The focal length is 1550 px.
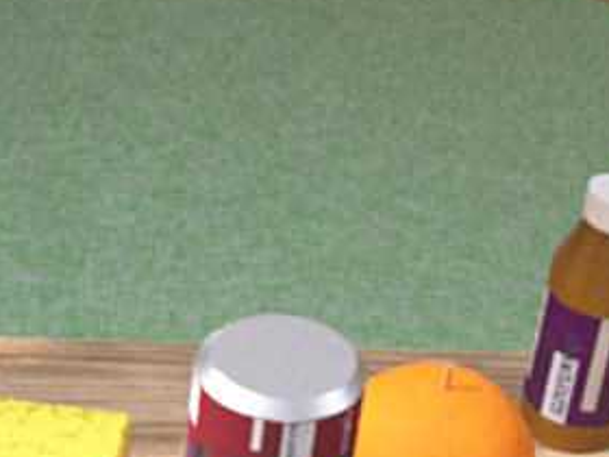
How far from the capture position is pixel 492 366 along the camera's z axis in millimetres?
726

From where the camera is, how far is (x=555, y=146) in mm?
2686

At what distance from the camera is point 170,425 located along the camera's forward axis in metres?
0.665

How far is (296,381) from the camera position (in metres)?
0.473

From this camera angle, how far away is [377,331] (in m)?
2.132

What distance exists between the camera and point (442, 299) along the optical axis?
2221 mm

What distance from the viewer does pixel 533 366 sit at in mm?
672
